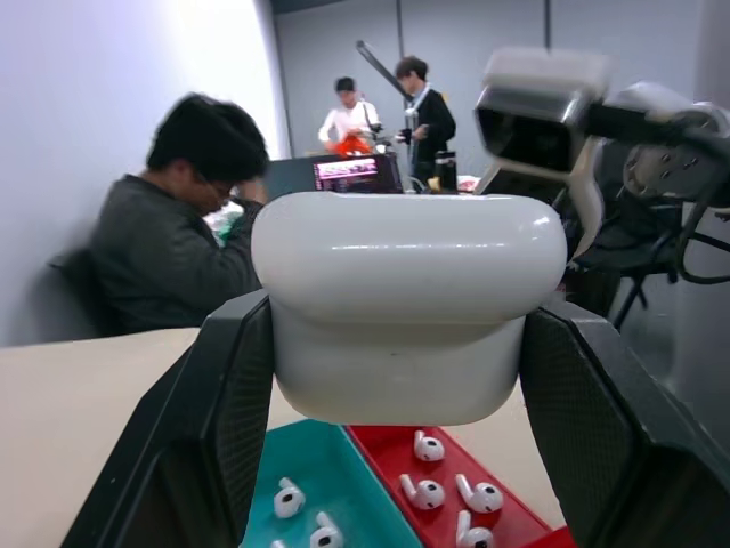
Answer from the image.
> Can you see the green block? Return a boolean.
False
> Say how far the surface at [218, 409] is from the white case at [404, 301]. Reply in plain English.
roughly 3.5 cm
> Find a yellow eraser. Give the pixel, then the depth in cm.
The camera can't see the yellow eraser from here.
